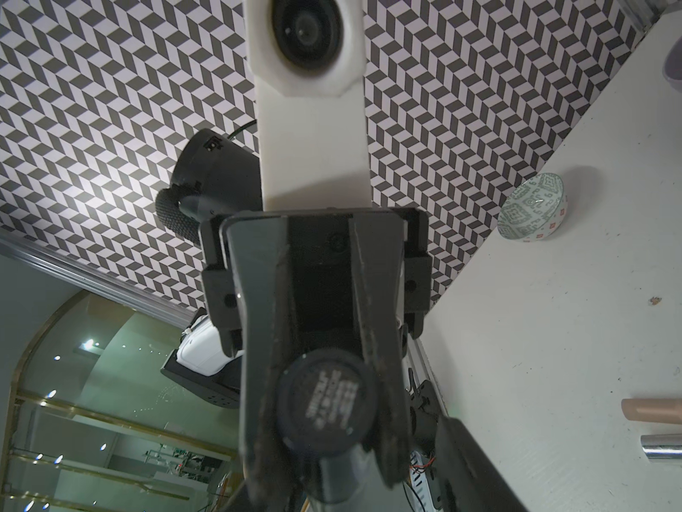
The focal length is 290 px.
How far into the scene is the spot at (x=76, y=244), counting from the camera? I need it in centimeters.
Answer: 58.2cm or so.
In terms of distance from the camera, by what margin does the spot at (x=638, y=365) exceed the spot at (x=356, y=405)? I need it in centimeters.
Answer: Estimated 23.1cm.
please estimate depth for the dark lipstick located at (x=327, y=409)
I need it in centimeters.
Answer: Approximately 5.5cm.
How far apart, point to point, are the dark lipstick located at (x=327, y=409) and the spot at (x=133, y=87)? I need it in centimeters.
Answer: Around 61.0cm.
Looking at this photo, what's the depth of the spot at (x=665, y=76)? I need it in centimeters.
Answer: The spot at (x=665, y=76) sits about 34.9cm away.
